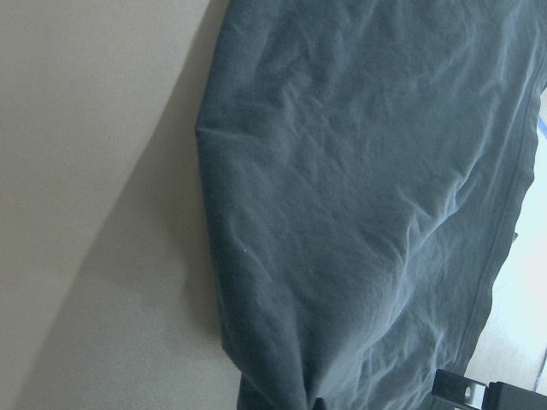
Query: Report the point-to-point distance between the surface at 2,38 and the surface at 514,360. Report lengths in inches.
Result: 21.7in
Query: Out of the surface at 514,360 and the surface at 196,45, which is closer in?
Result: the surface at 196,45
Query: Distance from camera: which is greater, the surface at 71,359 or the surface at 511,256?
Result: the surface at 511,256
